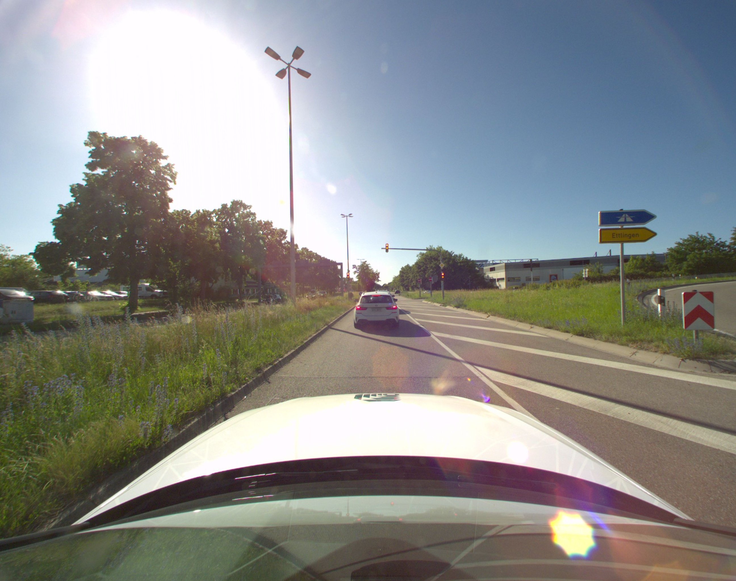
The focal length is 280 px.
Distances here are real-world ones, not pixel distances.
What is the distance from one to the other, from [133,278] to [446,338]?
3009 cm

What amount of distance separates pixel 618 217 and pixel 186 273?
38.2 m

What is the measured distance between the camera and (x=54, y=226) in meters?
23.3

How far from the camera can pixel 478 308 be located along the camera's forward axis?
54.1 feet

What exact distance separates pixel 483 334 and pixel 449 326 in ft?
6.46

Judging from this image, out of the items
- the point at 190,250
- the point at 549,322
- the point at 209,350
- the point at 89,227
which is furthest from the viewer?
the point at 190,250

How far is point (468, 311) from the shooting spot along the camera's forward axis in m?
17.4

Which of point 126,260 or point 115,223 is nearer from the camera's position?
point 115,223

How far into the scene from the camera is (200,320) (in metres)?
6.85

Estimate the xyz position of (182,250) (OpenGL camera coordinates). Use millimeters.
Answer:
(-19396, 3832, -28001)

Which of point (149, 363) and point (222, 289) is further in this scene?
point (222, 289)

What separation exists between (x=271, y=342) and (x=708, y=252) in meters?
74.0

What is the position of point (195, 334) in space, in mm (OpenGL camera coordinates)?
(-3747, -959, -5804)

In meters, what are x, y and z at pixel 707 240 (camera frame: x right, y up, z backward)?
(60.08, 8.48, -49.44)

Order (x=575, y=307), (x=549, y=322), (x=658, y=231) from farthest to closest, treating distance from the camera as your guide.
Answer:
(x=575, y=307) → (x=549, y=322) → (x=658, y=231)

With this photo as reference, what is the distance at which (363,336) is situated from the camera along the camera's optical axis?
9.10 metres

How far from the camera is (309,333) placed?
8821mm

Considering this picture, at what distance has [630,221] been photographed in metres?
7.55

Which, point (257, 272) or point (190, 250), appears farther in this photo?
point (257, 272)

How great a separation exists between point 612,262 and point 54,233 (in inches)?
3812

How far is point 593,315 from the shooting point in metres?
9.18

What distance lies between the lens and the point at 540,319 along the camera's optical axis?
10020 millimetres

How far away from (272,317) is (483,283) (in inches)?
2963
